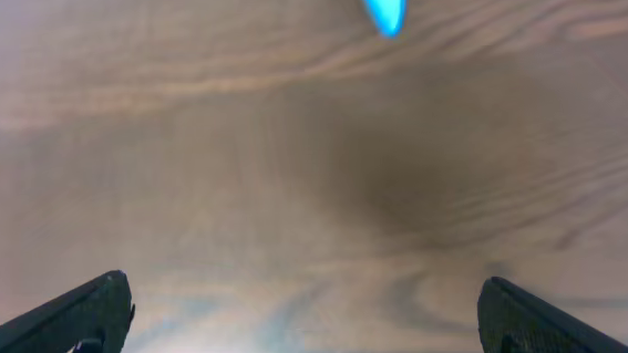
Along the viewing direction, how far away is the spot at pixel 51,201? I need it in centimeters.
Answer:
30.2 cm
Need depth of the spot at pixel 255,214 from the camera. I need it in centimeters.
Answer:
28.9 cm
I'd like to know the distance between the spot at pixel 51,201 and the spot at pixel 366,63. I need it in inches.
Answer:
12.0 in
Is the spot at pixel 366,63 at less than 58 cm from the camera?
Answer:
yes
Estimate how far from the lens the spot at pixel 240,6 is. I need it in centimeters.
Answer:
35.9 cm
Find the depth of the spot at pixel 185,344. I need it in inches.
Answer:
10.2 in
